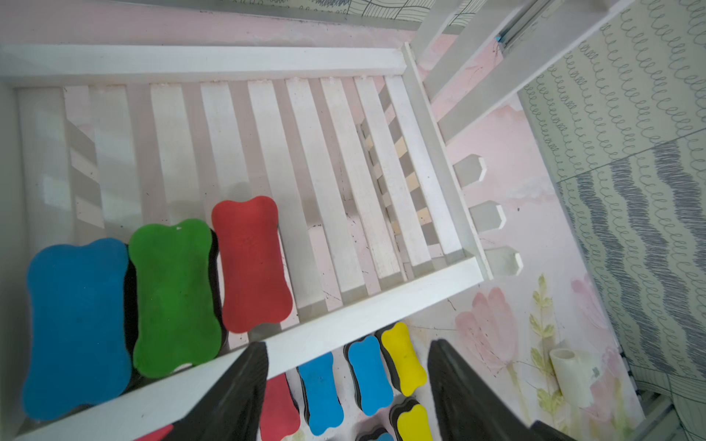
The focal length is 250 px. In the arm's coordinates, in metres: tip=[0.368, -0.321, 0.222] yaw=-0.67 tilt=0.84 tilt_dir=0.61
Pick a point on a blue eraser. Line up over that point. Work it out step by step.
Blue eraser: pixel (82, 365)
Going straight down, the gripper lands at: (318, 336)
Offset right in the picture ≈ -0.108 m
Offset up in the picture ≈ -0.007 m
Picture right, in the arm's axes = (cos(yaw), sin(yaw)) = (cos(-0.67), sin(-0.67)) = (0.784, -0.621)
Picture up, in the arm's axes = (-sin(yaw), cos(yaw)) = (0.621, 0.784)
Move = offset right * picture right + offset up * picture up = -0.108 * (0.784, -0.621) + (-0.007) * (0.621, 0.784) = (-0.089, 0.062) m
New position = tip + move = (0.368, -0.321) + (-0.089, 0.062) = (0.279, -0.259) m
Distance to move = sqrt((-0.089)^2 + 0.062^2) = 0.108 m
Lined up to begin with (within 0.02 m)? 0.108 >= 0.02, so no
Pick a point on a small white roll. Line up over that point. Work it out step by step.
Small white roll: pixel (574, 372)
Going straight down, the gripper lands at: (318, 336)
Offset right in the picture ≈ 0.385 m
Offset up in the picture ≈ -0.071 m
Picture right, in the arm's axes = (cos(yaw), sin(yaw)) = (cos(-0.67), sin(-0.67)) = (0.784, -0.621)
Picture up, in the arm's axes = (-sin(yaw), cos(yaw)) = (0.621, 0.784)
Move = offset right * picture right + offset up * picture up = 0.385 * (0.784, -0.621) + (-0.071) * (0.621, 0.784) = (0.258, -0.295) m
New position = tip + move = (0.368, -0.321) + (0.258, -0.295) = (0.626, -0.616) m
Distance to move = sqrt(0.258^2 + (-0.295)^2) = 0.392 m
Lined up to begin with (within 0.02 m)? 0.392 >= 0.02, so no
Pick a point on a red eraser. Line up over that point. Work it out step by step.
Red eraser: pixel (258, 297)
Going straight down, the gripper lands at: (318, 336)
Offset right in the picture ≈ -0.036 m
Offset up in the picture ≈ 0.021 m
Picture right, in the arm's axes = (cos(yaw), sin(yaw)) = (cos(-0.67), sin(-0.67)) = (0.784, -0.621)
Picture up, in the arm's axes = (-sin(yaw), cos(yaw)) = (0.621, 0.784)
Move = offset right * picture right + offset up * picture up = -0.036 * (0.784, -0.621) + 0.021 * (0.621, 0.784) = (-0.015, 0.039) m
New position = tip + move = (0.368, -0.321) + (-0.015, 0.039) = (0.353, -0.282) m
Distance to move = sqrt((-0.015)^2 + 0.039^2) = 0.042 m
Lined up to begin with (within 0.02 m)? 0.042 >= 0.02, so no
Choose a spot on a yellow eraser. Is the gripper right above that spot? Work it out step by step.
Yellow eraser: pixel (408, 374)
Going straight down, the gripper lands at: (318, 336)
Offset right in the picture ≈ 0.132 m
Offset up in the picture ≈ -0.056 m
Picture right, in the arm's axes = (cos(yaw), sin(yaw)) = (cos(-0.67), sin(-0.67)) = (0.784, -0.621)
Picture up, in the arm's axes = (-sin(yaw), cos(yaw)) = (0.621, 0.784)
Move = offset right * picture right + offset up * picture up = 0.132 * (0.784, -0.621) + (-0.056) * (0.621, 0.784) = (0.069, -0.126) m
New position = tip + move = (0.368, -0.321) + (0.069, -0.126) = (0.437, -0.447) m
Distance to move = sqrt(0.069^2 + (-0.126)^2) = 0.144 m
Lined up (within 0.02 m)? 0.144 >= 0.02, so no
